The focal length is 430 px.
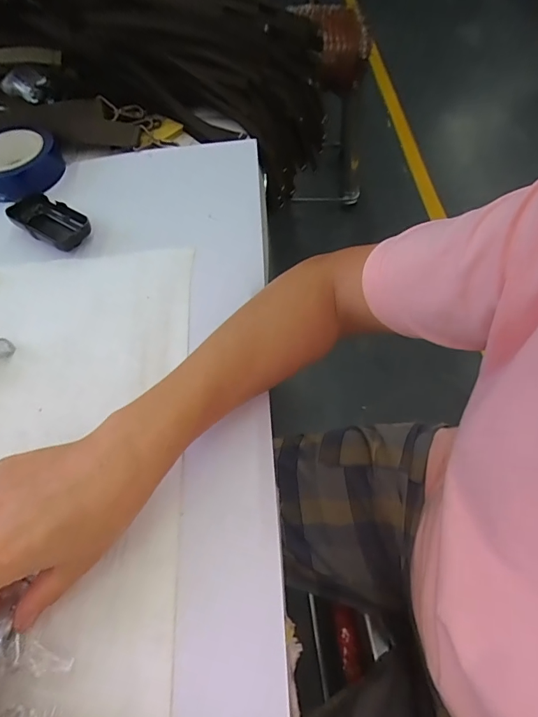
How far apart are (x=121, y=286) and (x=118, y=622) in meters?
0.31

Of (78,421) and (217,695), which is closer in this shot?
(217,695)

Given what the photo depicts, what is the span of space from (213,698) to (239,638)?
0.04 metres

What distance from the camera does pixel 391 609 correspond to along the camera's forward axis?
511 millimetres

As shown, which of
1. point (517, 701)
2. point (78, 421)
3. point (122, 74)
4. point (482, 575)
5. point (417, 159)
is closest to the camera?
point (517, 701)

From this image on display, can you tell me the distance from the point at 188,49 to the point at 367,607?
77.9 cm

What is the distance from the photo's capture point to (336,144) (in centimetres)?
168.8

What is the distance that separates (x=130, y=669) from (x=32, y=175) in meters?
0.57

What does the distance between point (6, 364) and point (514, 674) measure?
465 mm

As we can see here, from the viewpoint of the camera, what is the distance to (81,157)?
605mm

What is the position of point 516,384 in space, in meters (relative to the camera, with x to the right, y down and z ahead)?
(0.146, 0.015, 0.254)

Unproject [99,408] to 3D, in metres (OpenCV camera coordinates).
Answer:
(-0.154, 0.046, 0.386)

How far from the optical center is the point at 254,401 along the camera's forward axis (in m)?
0.37

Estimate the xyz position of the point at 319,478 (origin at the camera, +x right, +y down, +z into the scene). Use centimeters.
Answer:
(6.2, 14.8, 53.0)

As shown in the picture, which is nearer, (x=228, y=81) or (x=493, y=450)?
(x=493, y=450)

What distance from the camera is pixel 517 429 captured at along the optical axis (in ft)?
0.84

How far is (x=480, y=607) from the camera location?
26.9cm

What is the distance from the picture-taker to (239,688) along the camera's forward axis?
28.1cm

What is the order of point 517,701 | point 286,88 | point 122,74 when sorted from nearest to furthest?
point 517,701 < point 122,74 < point 286,88

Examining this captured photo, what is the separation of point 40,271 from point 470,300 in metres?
0.45

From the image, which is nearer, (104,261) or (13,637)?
(13,637)

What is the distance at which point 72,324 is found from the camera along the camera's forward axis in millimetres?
437

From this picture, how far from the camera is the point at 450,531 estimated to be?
0.31 metres
